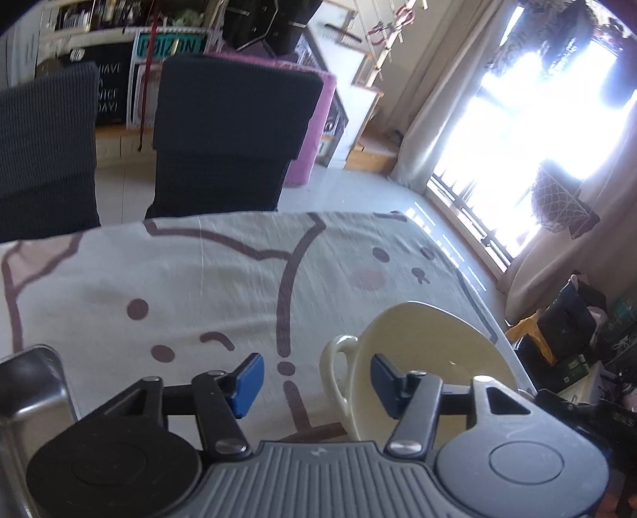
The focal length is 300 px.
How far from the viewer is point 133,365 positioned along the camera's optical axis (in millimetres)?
181

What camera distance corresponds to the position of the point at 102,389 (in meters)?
0.161

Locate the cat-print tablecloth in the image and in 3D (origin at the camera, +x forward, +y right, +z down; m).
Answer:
(179, 287), at (0.235, -0.117, -0.003)

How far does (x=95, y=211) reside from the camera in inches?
22.20

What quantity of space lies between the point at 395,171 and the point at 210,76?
216.1cm

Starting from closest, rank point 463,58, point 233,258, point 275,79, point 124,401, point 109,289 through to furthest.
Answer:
point 124,401 → point 109,289 → point 233,258 → point 275,79 → point 463,58

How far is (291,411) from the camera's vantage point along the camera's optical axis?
0.676 feet

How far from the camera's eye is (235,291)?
0.253 metres

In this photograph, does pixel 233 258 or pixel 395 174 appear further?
pixel 395 174

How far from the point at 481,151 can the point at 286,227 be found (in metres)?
2.510

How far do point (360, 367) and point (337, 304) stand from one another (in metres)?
0.118

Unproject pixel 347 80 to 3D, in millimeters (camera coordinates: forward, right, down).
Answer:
(1555, 194, -1351)

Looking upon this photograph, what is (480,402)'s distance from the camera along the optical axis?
0.240 feet

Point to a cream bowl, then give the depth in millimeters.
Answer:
[434, 355], 202 millimeters

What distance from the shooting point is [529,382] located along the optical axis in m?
0.312

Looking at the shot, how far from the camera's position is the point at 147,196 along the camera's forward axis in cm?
129.7

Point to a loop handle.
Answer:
[335,379]

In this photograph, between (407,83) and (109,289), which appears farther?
(407,83)

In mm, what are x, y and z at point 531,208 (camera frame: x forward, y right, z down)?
(1255, 1154, -443)

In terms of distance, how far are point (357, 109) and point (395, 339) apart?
6.768ft
